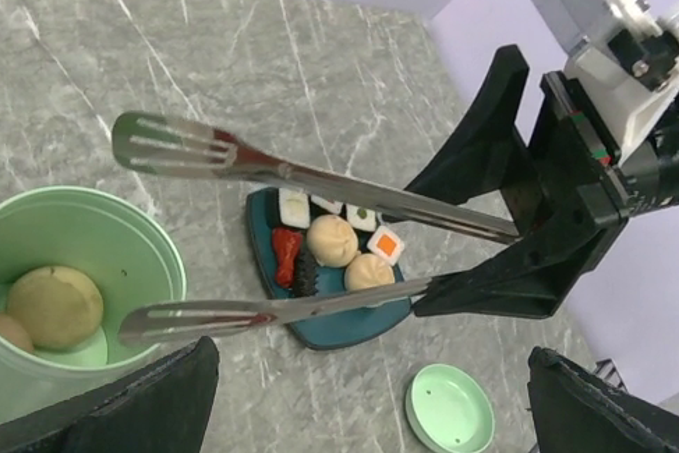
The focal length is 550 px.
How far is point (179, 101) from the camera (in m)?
0.554
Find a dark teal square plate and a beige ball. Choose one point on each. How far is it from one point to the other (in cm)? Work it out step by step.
Dark teal square plate: pixel (349, 329), depth ≈ 57.5 cm
Beige ball: pixel (55, 301), depth ≈ 36.0 cm
Difference in the image plane ≈ 18.2 cm
Depth difference = 57.5 - 36.0 = 21.5 cm
Total distance = √(difference in the image plane² + depth difference²) = √(18.2² + 21.5²) = 28.2 cm
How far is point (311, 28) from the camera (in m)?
0.742
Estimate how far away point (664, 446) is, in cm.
8.0
